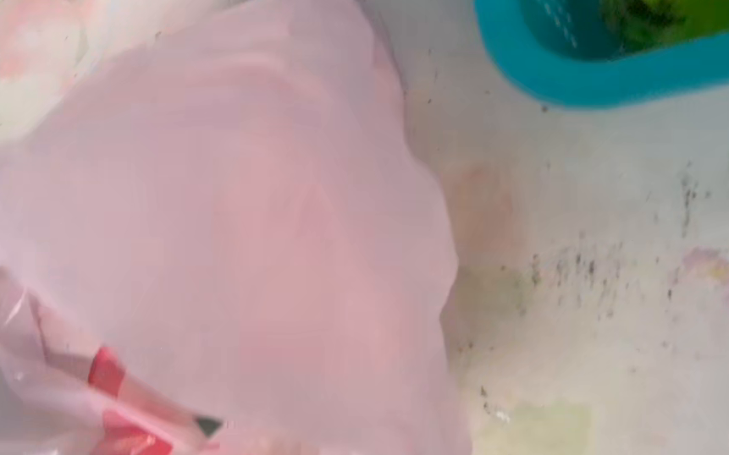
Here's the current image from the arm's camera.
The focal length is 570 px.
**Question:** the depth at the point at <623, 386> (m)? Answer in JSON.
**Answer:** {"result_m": 0.270}

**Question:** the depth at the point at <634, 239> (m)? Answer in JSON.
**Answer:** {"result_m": 0.275}

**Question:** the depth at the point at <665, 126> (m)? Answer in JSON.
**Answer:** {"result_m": 0.275}

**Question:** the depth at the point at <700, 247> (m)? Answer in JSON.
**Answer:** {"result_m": 0.267}

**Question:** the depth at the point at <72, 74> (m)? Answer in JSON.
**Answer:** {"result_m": 0.402}

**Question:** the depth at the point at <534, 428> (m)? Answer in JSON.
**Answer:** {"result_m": 0.279}

